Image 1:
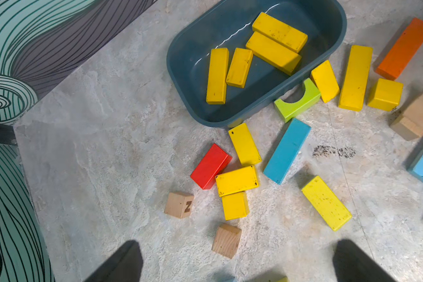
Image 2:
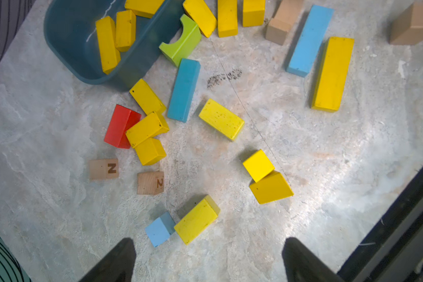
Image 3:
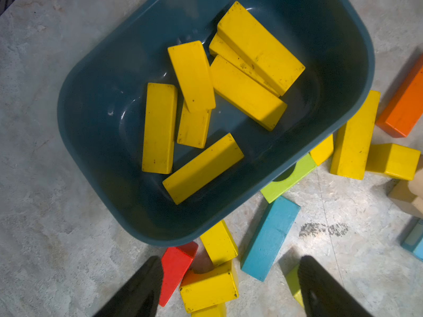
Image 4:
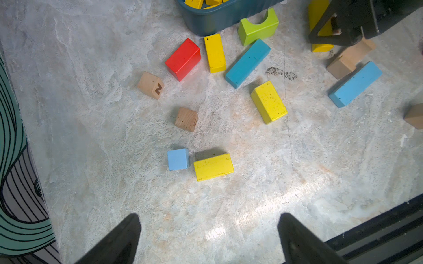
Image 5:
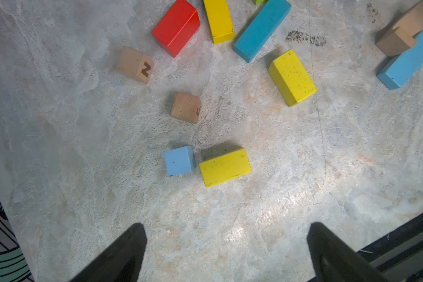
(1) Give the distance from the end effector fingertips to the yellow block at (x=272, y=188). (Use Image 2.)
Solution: 14.5 centimeters.
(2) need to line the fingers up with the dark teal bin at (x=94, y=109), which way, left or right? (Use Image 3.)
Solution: Left.
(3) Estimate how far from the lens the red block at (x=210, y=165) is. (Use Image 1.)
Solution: 31.5 centimeters.
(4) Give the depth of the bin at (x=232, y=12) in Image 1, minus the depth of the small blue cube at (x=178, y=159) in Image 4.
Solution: 12.5 centimeters.
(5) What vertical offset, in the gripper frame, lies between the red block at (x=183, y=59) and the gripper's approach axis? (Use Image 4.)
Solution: Up 7.9 centimeters.
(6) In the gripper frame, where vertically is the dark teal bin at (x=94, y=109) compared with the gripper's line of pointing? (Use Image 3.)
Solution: Up 5.2 centimeters.
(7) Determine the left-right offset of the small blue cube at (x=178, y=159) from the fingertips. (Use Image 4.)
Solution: Left 4.7 centimeters.
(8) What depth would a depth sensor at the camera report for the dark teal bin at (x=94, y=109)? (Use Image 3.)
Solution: 16.8 centimeters.
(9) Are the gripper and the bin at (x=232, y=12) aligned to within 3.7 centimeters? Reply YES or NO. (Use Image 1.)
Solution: NO.
